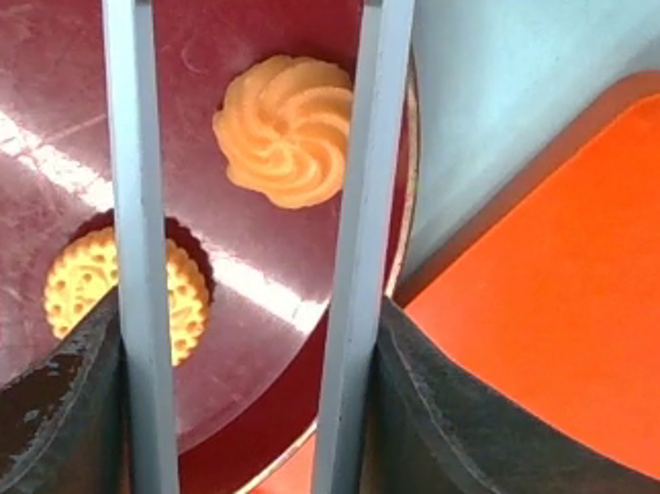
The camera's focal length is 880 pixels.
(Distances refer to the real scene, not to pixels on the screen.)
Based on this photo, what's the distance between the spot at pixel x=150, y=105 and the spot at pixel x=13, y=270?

164 millimetres

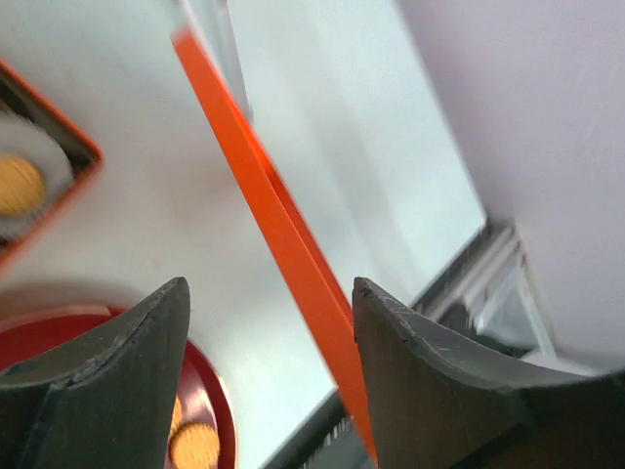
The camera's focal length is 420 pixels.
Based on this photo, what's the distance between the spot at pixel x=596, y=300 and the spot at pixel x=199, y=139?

727 millimetres

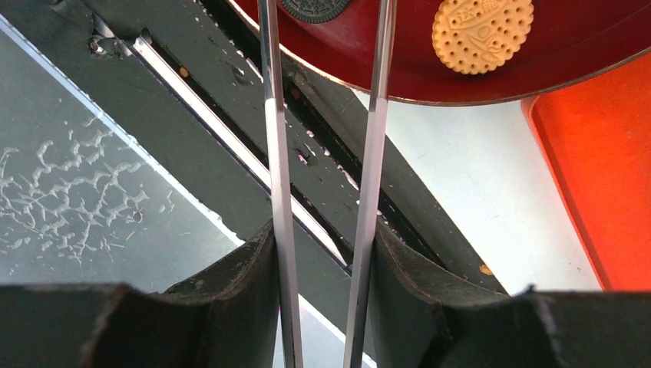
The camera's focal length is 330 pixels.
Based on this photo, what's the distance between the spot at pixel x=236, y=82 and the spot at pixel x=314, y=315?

232 millimetres

